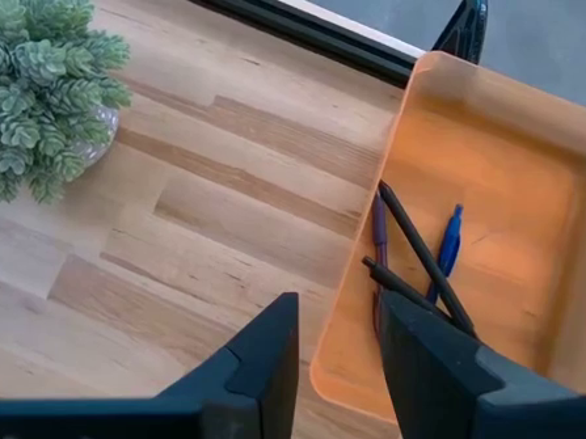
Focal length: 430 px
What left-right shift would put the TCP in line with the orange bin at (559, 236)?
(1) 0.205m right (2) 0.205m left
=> (1) 0.205m right
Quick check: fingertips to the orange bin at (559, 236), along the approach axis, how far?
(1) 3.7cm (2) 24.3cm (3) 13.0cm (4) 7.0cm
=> (2) 24.3cm
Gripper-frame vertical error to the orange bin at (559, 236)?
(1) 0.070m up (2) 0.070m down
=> (2) 0.070m down
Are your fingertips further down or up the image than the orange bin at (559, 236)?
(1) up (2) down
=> (2) down
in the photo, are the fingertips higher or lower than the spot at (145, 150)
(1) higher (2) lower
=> (2) lower
